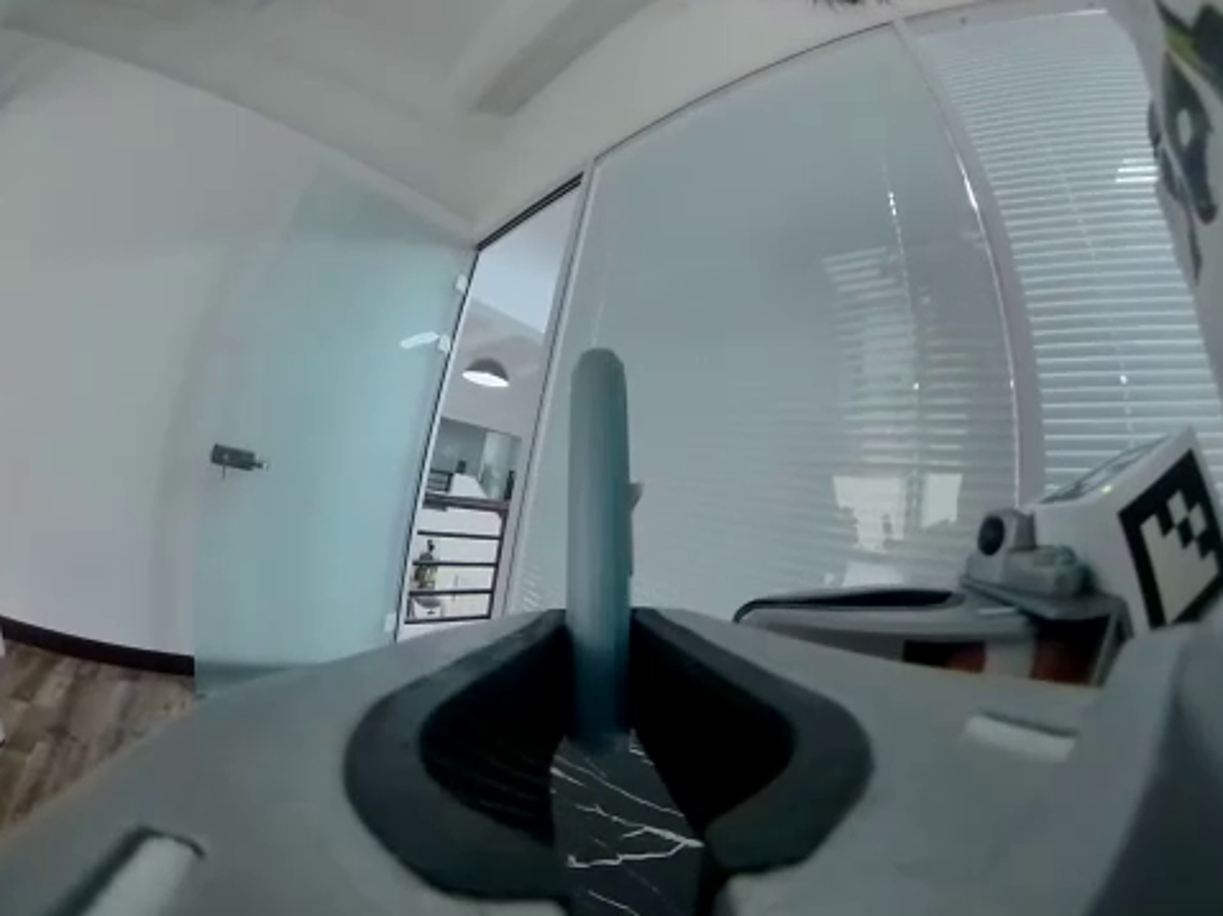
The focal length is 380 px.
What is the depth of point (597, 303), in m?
1.078
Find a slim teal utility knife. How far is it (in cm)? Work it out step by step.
Location: (597, 510)
Edge pixels: (569, 548), (630, 549)
Size in pixels = √((630 - 569)² + (549 - 548)²) = 61 px
Real size ≈ 1.7 cm
Distance from the camera = focal length · real size / size in pixels = 380 · 1.7 / 61 = 10.6 cm
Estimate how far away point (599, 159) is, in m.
1.281
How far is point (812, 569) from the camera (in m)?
0.562
